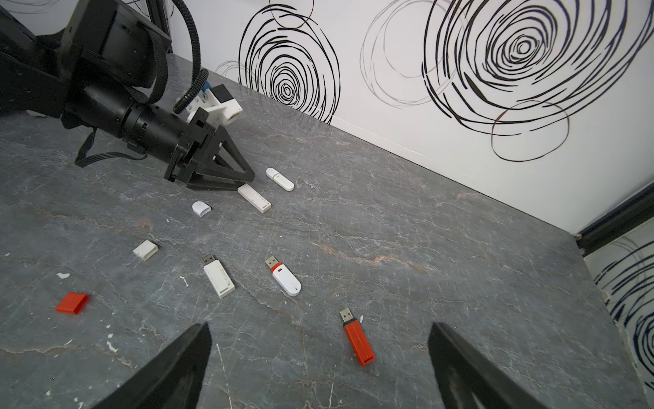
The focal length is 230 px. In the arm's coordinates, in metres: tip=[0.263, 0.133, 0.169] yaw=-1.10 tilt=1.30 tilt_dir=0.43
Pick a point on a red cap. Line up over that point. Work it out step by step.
Red cap: pixel (72, 302)
Where the gripper would land: (293, 407)
Error right in the picture ≈ -0.217 m
Error up in the picture ≈ 0.062 m
Picture right, in the arm's axes = (cos(yaw), sin(yaw)) = (cos(-1.10), sin(-1.10)) = (0.454, -0.891)
Picture up, in the arm's axes = (-sin(yaw), cos(yaw)) = (0.891, 0.454)
Move = error right · picture right + error up · picture up = -0.217 · (0.454, -0.891) + 0.062 · (0.891, 0.454) = (-0.043, 0.221) m
Goal = tip + move = (0.263, 0.133) + (-0.043, 0.221) = (0.220, 0.354) m
Distance to move = √((-0.043)² + 0.221²) = 0.225 m
Lined up before the move (within 0.02 m)? 0.225 ≥ 0.02, so no
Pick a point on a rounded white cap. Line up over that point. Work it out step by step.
Rounded white cap: pixel (201, 208)
Where the gripper would land: (293, 407)
Error right in the picture ≈ -0.148 m
Error up in the picture ≈ 0.193 m
Picture right, in the arm's axes = (cos(yaw), sin(yaw)) = (cos(-1.10), sin(-1.10)) = (0.454, -0.891)
Picture up, in the arm's axes = (-sin(yaw), cos(yaw)) = (0.891, 0.454)
Move = error right · picture right + error up · picture up = -0.148 · (0.454, -0.891) + 0.193 · (0.891, 0.454) = (0.105, 0.219) m
Goal = tip + move = (0.263, 0.133) + (0.105, 0.219) = (0.368, 0.352) m
Distance to move = √(0.105² + 0.219²) = 0.243 m
Lined up before the move (within 0.02 m)? 0.243 ≥ 0.02, so no
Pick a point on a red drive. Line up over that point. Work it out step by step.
Red drive: pixel (358, 341)
Where the gripper would land: (293, 407)
Error right in the picture ≈ 0.063 m
Error up in the picture ≈ 0.051 m
Picture right, in the arm's axes = (cos(yaw), sin(yaw)) = (cos(-1.10), sin(-1.10)) = (0.454, -0.891)
Picture up, in the arm's axes = (-sin(yaw), cos(yaw)) = (0.891, 0.454)
Move = error right · picture right + error up · picture up = 0.063 · (0.454, -0.891) + 0.051 · (0.891, 0.454) = (0.074, -0.033) m
Goal = tip + move = (0.263, 0.133) + (0.074, -0.033) = (0.337, 0.100) m
Distance to move = √(0.074² + (-0.033)²) = 0.081 m
Lined up before the move (within 0.02 m)? 0.081 ≥ 0.02, so no
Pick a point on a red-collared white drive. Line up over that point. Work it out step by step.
Red-collared white drive: pixel (286, 280)
Where the gripper would land: (293, 407)
Error right in the picture ≈ -0.019 m
Error up in the picture ≈ 0.107 m
Picture right, in the arm's axes = (cos(yaw), sin(yaw)) = (cos(-1.10), sin(-1.10)) = (0.454, -0.891)
Picture up, in the arm's axes = (-sin(yaw), cos(yaw)) = (0.891, 0.454)
Move = error right · picture right + error up · picture up = -0.019 · (0.454, -0.891) + 0.107 · (0.891, 0.454) = (0.087, 0.066) m
Goal = tip + move = (0.263, 0.133) + (0.087, 0.066) = (0.350, 0.199) m
Distance to move = √(0.087² + 0.066²) = 0.109 m
Lined up before the move (within 0.02 m)? 0.109 ≥ 0.02, so no
